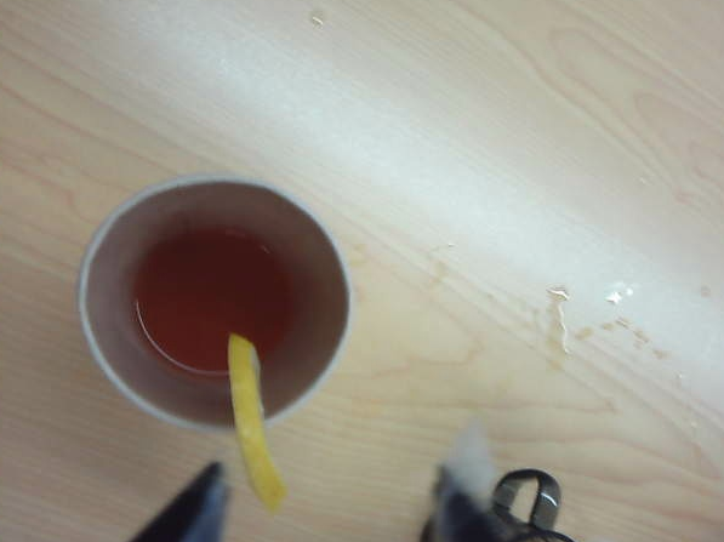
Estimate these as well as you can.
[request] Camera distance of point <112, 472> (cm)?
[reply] Looks like 23.5 centimeters.
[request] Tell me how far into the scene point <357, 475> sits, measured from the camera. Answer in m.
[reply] Close to 0.265 meters.
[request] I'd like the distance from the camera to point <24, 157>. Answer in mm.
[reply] 233 millimeters, roughly.
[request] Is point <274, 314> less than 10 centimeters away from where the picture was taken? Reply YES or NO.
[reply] NO
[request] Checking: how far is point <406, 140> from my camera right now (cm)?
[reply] The camera is 28.5 centimeters from point <406, 140>.
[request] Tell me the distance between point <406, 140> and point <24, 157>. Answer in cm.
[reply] Roughly 17.2 centimeters.
